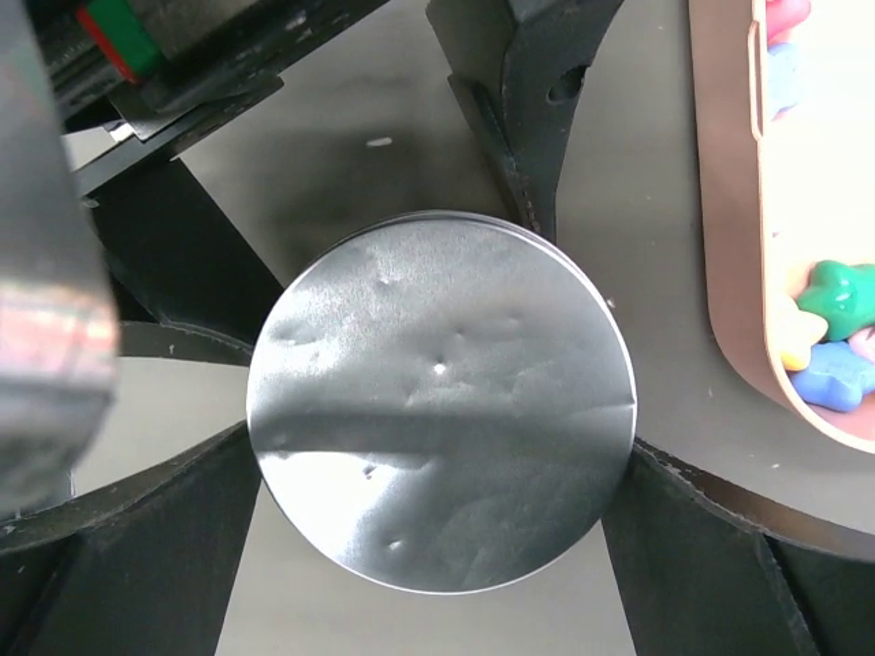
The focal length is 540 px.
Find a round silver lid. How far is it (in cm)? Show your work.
Position in the image: (442, 392)
Opposite edges: (271, 490), (611, 320)
Size in the image = sqrt((611 - 271)^2 + (490 - 320)^2) = 380 px
True size: about 8.0 cm
Distance = focal length * true size / size in the image = 540 * 8.0 / 380 = 11.4 cm
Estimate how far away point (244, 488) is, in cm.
13.2
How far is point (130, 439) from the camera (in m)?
0.20
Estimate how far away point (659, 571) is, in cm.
10.2
